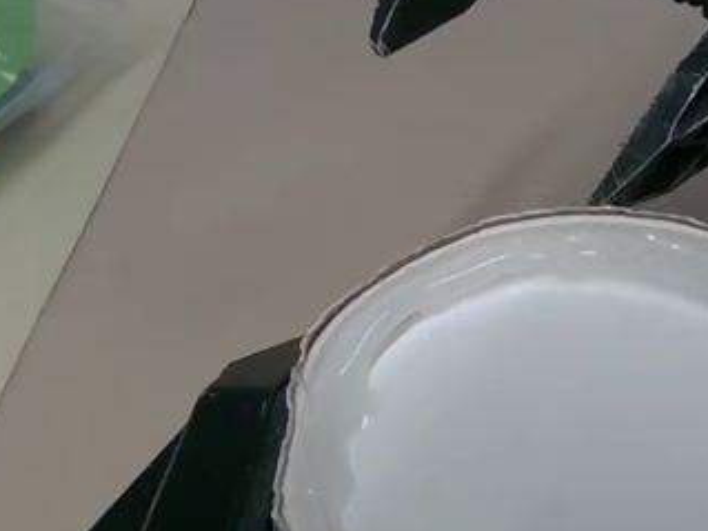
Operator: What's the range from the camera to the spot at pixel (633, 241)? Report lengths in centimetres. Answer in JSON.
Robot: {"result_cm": 7.8}
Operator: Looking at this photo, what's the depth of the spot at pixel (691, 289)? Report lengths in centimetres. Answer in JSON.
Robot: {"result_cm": 7.4}
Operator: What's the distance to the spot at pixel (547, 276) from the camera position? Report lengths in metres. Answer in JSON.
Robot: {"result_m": 0.079}
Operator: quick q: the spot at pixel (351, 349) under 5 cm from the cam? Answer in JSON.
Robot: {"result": false}
